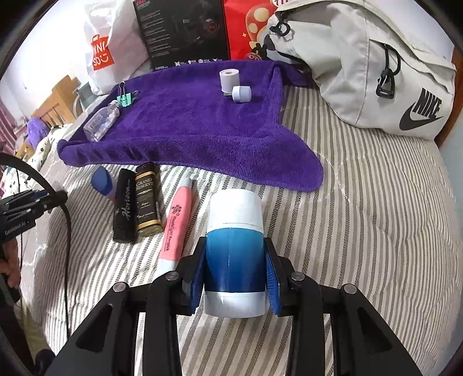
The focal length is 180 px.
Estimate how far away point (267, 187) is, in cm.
15.2
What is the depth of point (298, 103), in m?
0.216
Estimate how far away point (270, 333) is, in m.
0.096
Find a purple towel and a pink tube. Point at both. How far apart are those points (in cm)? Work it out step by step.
Purple towel: pixel (181, 120), depth ~ 20.9 cm
Pink tube: pixel (177, 222), depth ~ 13.3 cm
Gap in the image plane ~ 12.2 cm
Depth gap = 20.9 - 13.3 = 7.6 cm
Total distance = sqrt(gap in the image plane**2 + depth gap**2) = sqrt(12.2**2 + 7.6**2) = 14.4 cm
